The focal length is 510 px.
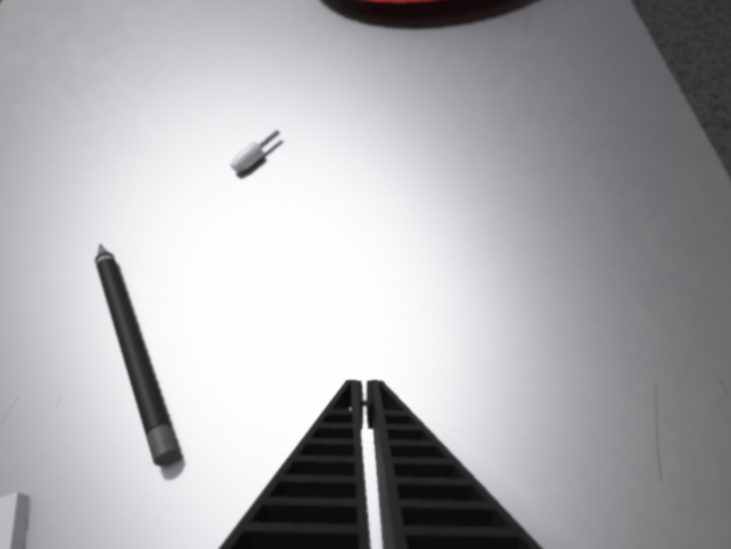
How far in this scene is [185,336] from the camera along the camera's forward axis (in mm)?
251

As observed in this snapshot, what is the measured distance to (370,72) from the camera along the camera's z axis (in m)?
0.353

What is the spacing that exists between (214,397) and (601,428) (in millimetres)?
160

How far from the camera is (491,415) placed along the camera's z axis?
0.210 meters

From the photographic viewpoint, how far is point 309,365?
23.3cm

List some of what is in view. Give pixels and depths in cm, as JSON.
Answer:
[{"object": "pen", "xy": [136, 363], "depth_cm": 23.3}, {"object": "plug", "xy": [251, 153], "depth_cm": 30.8}]

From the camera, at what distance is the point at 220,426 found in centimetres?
22.2

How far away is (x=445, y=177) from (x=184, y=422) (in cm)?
18.2

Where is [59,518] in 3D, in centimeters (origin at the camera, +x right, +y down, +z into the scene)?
(-12.6, 10.0, 20.9)

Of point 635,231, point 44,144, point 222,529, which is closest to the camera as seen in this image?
point 222,529

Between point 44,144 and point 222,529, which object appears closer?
point 222,529

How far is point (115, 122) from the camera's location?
364mm

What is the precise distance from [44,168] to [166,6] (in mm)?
212

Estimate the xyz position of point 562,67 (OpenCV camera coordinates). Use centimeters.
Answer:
(12.3, -13.0, 32.5)

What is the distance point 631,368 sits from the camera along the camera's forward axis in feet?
0.699

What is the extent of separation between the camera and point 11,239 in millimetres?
309

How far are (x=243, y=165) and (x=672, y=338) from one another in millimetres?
237

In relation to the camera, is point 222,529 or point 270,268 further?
point 270,268
